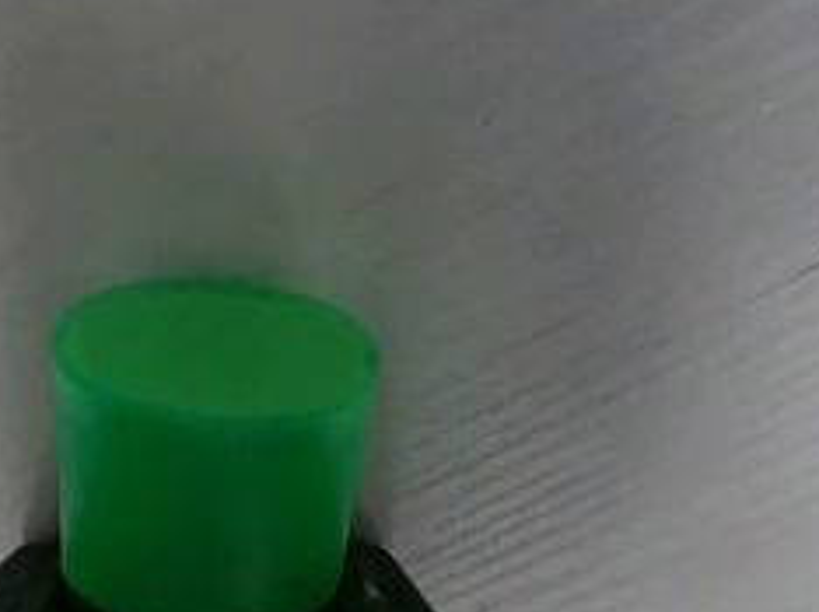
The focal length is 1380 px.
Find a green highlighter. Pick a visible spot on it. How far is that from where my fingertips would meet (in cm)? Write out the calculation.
Where the fingertips would meet: at (203, 573), depth ≈ 14.9 cm
Green highlighter: at (215, 396), depth ≈ 10.9 cm
Ahead = object depth - fingertip depth = 10.9 - 14.9 = -4.0 cm
Right of the fingertips ≈ 0.2 cm
Down from the fingertips ≈ -1.9 cm
Total distance = √(ahead² + right² + down²) = √((-4.0)² + 0.2² + (-1.9)²) = 4.4 cm
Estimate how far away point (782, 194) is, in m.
0.107
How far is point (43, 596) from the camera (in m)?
0.132
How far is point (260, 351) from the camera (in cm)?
11.2
